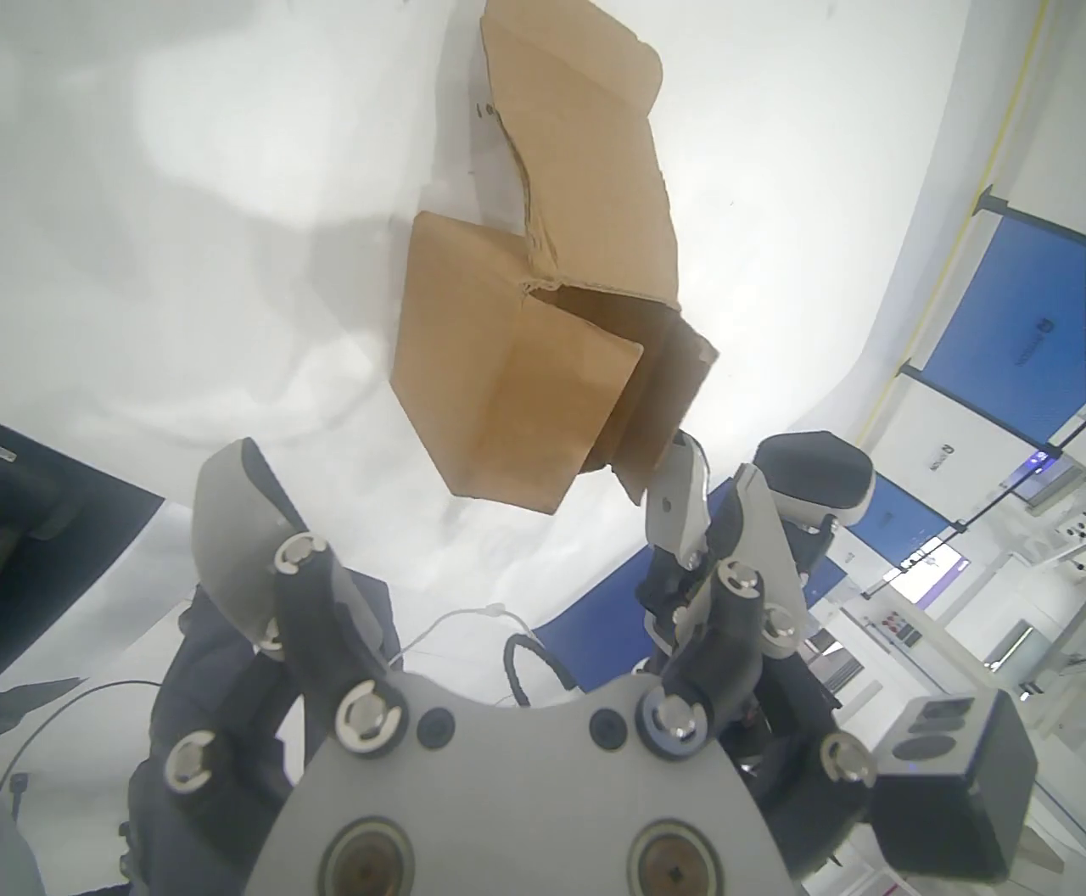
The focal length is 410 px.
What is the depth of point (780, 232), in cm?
28.6
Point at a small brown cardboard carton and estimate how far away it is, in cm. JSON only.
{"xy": [548, 355], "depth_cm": 12.3}
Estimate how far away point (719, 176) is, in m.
0.224
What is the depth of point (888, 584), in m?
4.564
